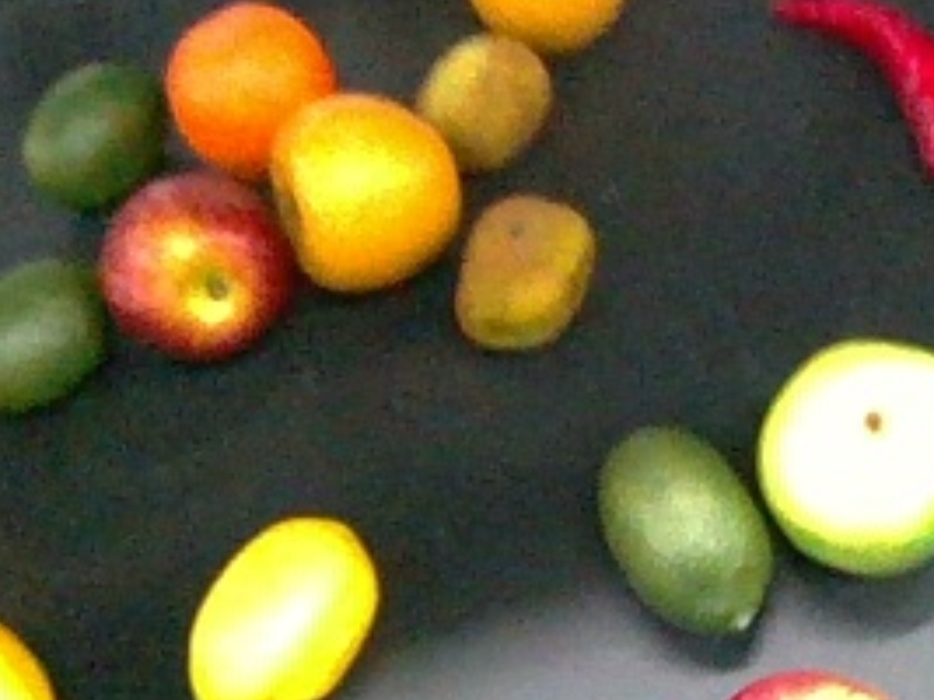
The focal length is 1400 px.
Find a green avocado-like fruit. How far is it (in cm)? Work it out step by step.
Position in the image: (683, 526)
Edge pixels: (621, 438), (749, 630)
Apparent size = √((749 − 621)² + (630 − 438)²) = 231 px
True size ≈ 8.7 cm
Distance = focal length × true size / apparent size = 1400 × 8.7 / 231 = 52.7 cm
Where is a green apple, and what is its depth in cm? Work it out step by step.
Position in the image: (876, 456)
Edge pixels: (846, 571), (903, 344)
Apparent size = √((903 − 846)² + (571 − 344)²) = 234 px
True size ≈ 8.8 cm
Distance = focal length × true size / apparent size = 1400 × 8.8 / 234 = 52.6 cm
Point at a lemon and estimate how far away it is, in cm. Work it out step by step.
Position in the image: (285, 621)
Edge pixels: (221, 569), (337, 685)
Apparent size = √((337 − 221)² + (685 − 569)²) = 164 px
True size ≈ 6.2 cm
Distance = focal length × true size / apparent size = 1400 × 6.2 / 164 = 52.9 cm
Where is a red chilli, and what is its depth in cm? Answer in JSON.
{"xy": [900, 75], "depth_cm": 64.9}
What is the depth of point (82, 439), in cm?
61.3
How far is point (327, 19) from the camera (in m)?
0.75
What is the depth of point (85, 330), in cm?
61.6
